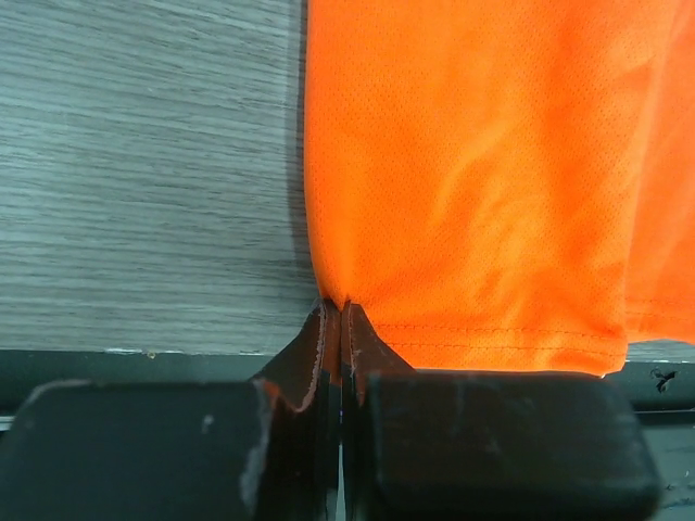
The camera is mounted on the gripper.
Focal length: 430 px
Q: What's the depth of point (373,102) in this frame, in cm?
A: 12.3
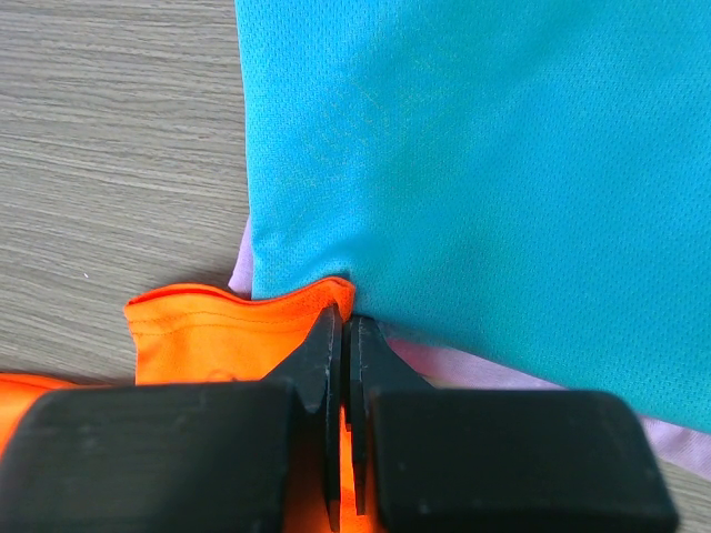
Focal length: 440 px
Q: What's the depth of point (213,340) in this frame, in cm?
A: 18.4
